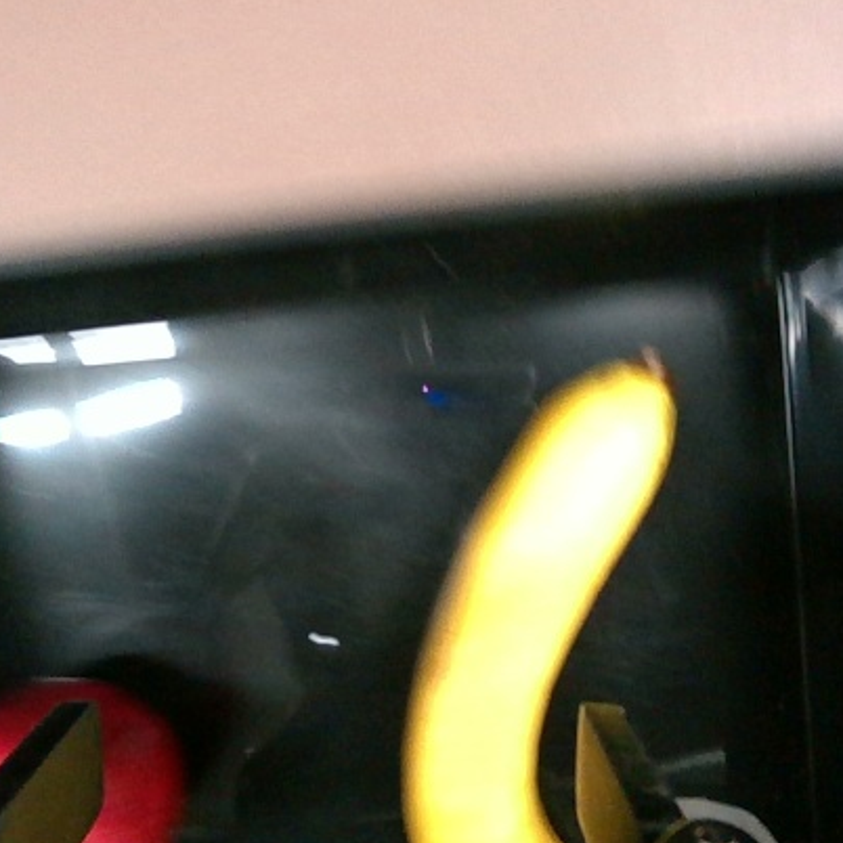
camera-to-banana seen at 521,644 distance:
222 millimeters
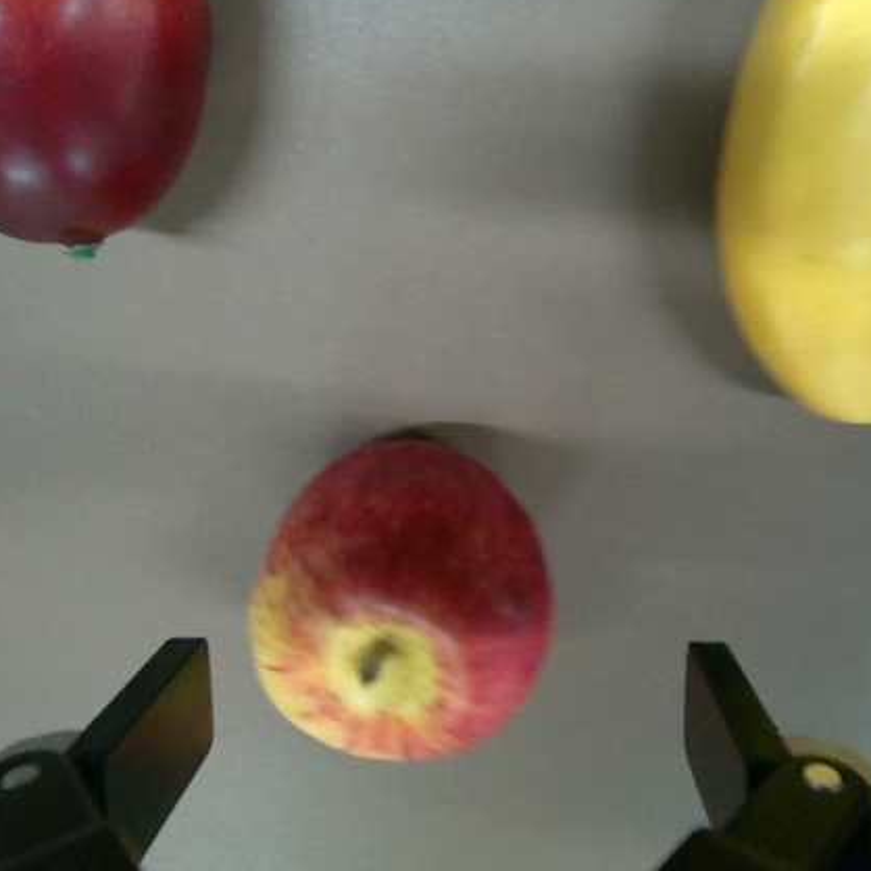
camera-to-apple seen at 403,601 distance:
168 millimeters
